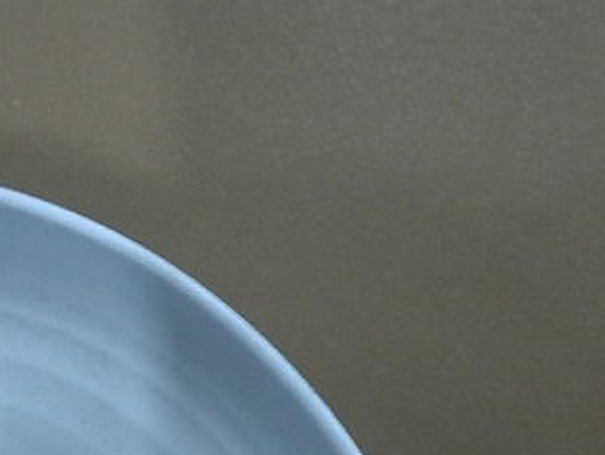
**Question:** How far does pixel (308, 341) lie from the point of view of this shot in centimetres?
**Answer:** Roughly 17.5 cm.

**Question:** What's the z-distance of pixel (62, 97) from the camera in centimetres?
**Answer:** 18.6 cm.

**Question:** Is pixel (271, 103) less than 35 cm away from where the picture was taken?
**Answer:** yes

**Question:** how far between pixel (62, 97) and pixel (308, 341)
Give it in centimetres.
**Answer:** Estimated: 7.1 cm.

